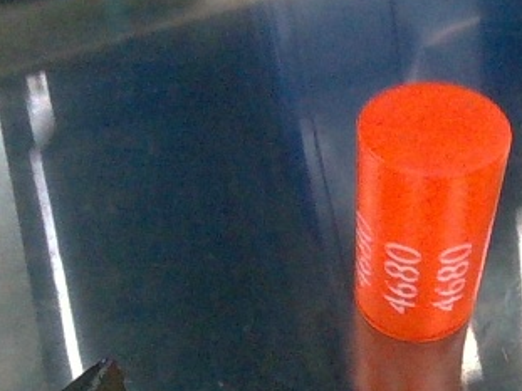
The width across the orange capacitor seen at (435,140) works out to 5 cm.
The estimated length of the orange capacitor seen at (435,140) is 9 cm.
